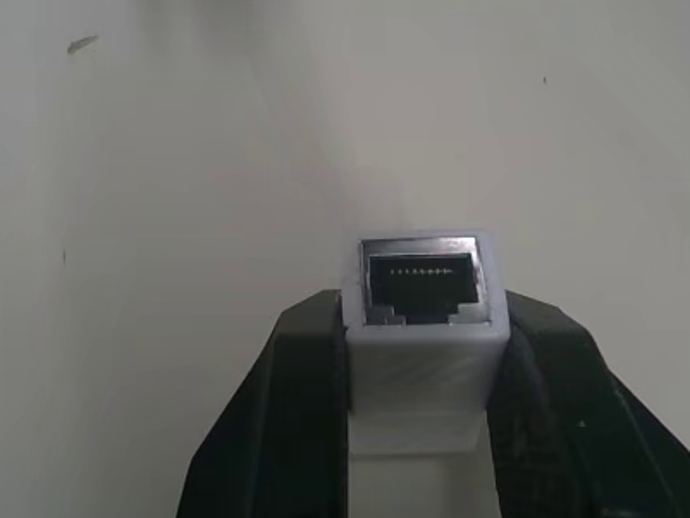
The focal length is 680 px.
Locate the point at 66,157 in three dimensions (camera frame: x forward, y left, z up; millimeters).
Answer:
(142, 58, 21)

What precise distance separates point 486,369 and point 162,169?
0.083 meters

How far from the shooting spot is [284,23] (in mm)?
152

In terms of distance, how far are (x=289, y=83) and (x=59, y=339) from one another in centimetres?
7.0

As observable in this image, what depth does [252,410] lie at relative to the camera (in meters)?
0.069

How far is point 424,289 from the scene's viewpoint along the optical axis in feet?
0.272

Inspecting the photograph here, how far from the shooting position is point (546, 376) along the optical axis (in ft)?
0.234

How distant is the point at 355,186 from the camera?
0.135 metres

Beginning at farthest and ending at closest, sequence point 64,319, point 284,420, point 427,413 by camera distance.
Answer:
point 64,319 > point 427,413 > point 284,420

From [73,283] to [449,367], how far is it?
7.9 centimetres

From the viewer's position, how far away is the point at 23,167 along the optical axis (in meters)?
0.141

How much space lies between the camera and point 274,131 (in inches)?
5.57

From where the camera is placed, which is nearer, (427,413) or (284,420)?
(284,420)

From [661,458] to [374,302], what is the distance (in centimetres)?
3.5

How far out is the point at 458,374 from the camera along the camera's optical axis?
3.41 inches

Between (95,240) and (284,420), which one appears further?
(95,240)

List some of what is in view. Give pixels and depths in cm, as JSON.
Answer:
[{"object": "white coupler", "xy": [422, 317], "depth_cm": 8.3}]

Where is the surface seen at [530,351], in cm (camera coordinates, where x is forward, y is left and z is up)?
(7.5, -2.1, -1.0)
